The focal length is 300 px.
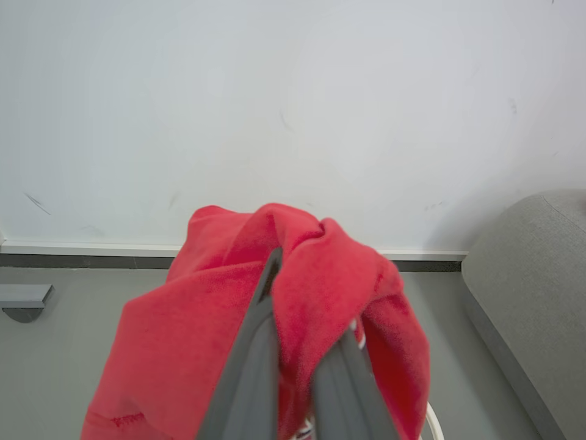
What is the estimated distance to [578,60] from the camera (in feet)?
1.688

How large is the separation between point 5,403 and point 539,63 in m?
1.051

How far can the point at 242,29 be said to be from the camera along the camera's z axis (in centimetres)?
43.9

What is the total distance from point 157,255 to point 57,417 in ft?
1.089

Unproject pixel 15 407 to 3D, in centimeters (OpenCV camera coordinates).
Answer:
(-43.9, 29.6, 42.5)

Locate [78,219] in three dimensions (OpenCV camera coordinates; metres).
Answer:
(-0.440, -0.001, 0.594)

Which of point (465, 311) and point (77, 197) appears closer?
point (77, 197)

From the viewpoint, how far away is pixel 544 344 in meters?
0.446

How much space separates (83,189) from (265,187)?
34.8 centimetres

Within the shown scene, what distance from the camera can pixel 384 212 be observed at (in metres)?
0.674

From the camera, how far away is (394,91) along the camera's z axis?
20.35 inches

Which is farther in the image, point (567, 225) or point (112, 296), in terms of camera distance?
point (112, 296)

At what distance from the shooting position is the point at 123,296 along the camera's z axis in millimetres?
615

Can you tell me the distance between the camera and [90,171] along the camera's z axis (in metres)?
0.537

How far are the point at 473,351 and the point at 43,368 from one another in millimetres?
830

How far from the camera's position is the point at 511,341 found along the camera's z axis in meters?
0.506

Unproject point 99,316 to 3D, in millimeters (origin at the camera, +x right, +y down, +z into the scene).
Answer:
(-387, 193, 572)

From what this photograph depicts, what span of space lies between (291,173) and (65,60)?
0.400 m

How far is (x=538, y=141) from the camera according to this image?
60.4 centimetres

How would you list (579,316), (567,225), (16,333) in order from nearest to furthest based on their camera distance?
1. (579,316)
2. (567,225)
3. (16,333)

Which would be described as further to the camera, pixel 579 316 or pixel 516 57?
pixel 516 57

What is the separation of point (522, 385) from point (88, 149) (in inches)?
33.88

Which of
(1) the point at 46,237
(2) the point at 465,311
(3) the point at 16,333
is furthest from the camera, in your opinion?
(2) the point at 465,311
